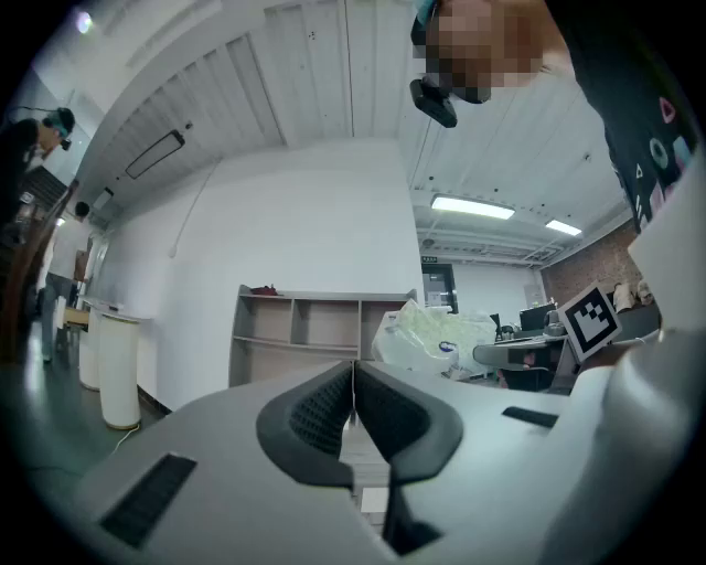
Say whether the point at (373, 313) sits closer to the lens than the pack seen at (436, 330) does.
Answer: nope
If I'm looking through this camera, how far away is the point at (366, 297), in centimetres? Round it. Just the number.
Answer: 78
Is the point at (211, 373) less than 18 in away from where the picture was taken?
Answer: nope
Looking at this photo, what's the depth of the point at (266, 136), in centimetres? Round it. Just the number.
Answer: 138
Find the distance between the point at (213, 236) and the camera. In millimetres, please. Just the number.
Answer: 1136
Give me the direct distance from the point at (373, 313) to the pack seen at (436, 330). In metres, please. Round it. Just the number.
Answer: 0.70
